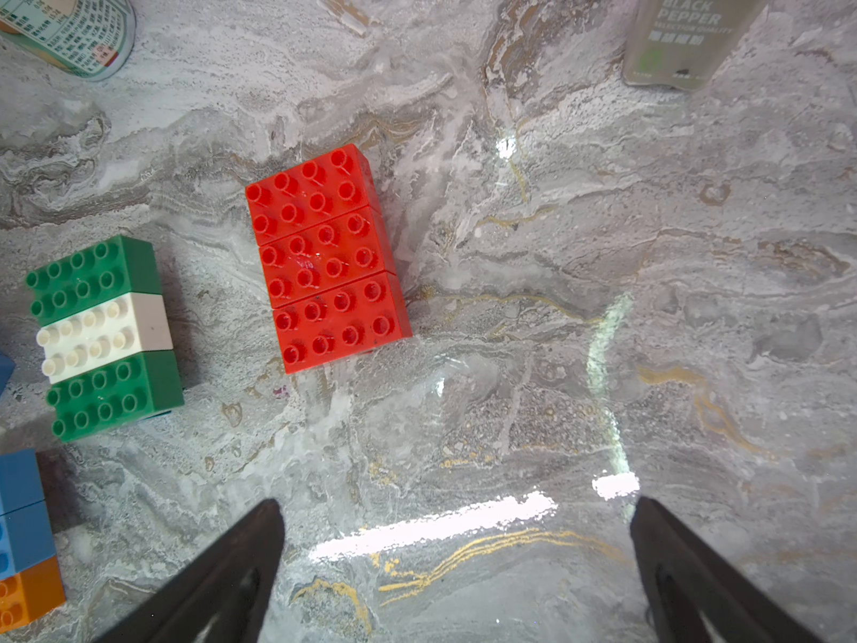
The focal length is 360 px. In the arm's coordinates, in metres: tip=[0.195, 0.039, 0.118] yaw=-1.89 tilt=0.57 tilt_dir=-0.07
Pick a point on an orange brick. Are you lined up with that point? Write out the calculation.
Orange brick: pixel (27, 595)
Going straight down, the gripper lands at: (487, 430)
Gap right in the picture ≈ -0.268 m
Gap up in the picture ≈ -0.093 m
Picture right, in the arm's axes = (cos(yaw), sin(yaw)) = (cos(-1.89), sin(-1.89)) = (-0.314, -0.949)
Picture up, in the arm's axes = (-sin(yaw), cos(yaw)) = (0.949, -0.314)
Move = gap right × picture right + gap up × picture up = -0.268 × (-0.314, -0.949) + (-0.093) × (0.949, -0.314) = (-0.004, 0.284) m
New position = tip + move = (0.195, 0.039) + (-0.004, 0.284) = (0.191, 0.323) m
Length of the move = √((-0.004)² + 0.284²) = 0.284 m
Lined up (within 0.02 m)? 0.284 ≥ 0.02, so no
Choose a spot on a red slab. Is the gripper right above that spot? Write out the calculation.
Red slab: pixel (323, 188)
Going straight down, the gripper lands at: (487, 430)
Gap right in the picture ≈ -0.080 m
Gap up in the picture ≈ 0.118 m
Picture right, in the arm's axes = (cos(yaw), sin(yaw)) = (cos(-1.89), sin(-1.89)) = (-0.314, -0.949)
Picture up, in the arm's axes = (-sin(yaw), cos(yaw)) = (0.949, -0.314)
Move = gap right × picture right + gap up × picture up = -0.080 × (-0.314, -0.949) + 0.118 × (0.949, -0.314) = (0.137, 0.039) m
New position = tip + move = (0.195, 0.039) + (0.137, 0.039) = (0.332, 0.078) m
Length of the move = √(0.137² + 0.039²) = 0.142 m
Lined up (within 0.02 m)? 0.142 ≥ 0.02, so no
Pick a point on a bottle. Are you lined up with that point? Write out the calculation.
Bottle: pixel (80, 34)
Going straight down, the gripper lands at: (487, 430)
Gap right in the picture ≈ -0.254 m
Gap up in the picture ≈ 0.226 m
Picture right, in the arm's axes = (cos(yaw), sin(yaw)) = (cos(-1.89), sin(-1.89)) = (-0.314, -0.949)
Picture up, in the arm's axes = (-sin(yaw), cos(yaw)) = (0.949, -0.314)
Move = gap right × picture right + gap up × picture up = -0.254 × (-0.314, -0.949) + 0.226 × (0.949, -0.314) = (0.294, 0.170) m
New position = tip + move = (0.195, 0.039) + (0.294, 0.170) = (0.489, 0.209) m
Length of the move = √(0.294² + 0.170²) = 0.340 m
Lined up (within 0.02 m)? 0.340 ≥ 0.02, so no
